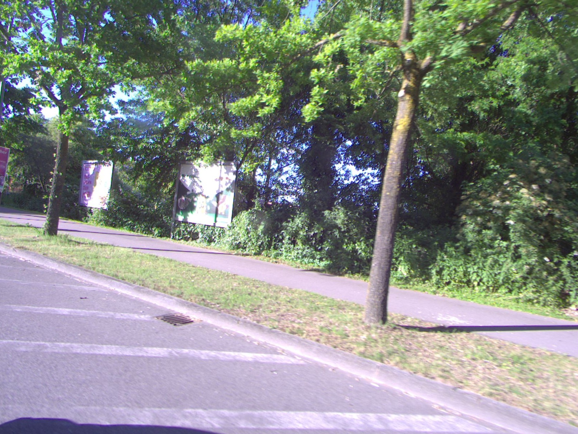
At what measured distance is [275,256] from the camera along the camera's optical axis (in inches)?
497

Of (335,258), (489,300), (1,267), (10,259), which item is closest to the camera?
(1,267)

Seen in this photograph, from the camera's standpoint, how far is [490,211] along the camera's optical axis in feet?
31.8

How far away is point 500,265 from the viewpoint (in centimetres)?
903

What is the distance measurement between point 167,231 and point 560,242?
16498 millimetres

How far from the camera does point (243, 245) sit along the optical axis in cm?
1365

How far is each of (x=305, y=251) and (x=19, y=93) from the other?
14.7 m

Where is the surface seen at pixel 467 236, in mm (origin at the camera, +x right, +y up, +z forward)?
(4907, -519, 9640)

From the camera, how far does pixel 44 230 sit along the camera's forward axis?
42.8ft

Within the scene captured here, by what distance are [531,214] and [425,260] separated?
2808 millimetres

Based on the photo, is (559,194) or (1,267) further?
(559,194)

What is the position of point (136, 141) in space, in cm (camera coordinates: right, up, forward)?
(-705, 333, 1685)

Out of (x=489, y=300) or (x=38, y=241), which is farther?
(x=38, y=241)

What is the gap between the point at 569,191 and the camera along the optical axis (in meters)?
9.39

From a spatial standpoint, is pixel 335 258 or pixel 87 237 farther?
pixel 87 237

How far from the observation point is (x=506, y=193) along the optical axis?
31.1 ft

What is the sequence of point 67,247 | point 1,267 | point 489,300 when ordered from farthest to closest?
point 67,247 → point 489,300 → point 1,267

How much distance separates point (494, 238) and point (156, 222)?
15193 millimetres

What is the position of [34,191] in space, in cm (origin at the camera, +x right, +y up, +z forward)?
(-2036, 195, 2922)

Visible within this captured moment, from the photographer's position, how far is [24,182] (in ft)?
91.6

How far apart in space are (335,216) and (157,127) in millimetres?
13877

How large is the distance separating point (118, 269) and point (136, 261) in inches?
54.2

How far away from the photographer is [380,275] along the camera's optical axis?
5.26 m
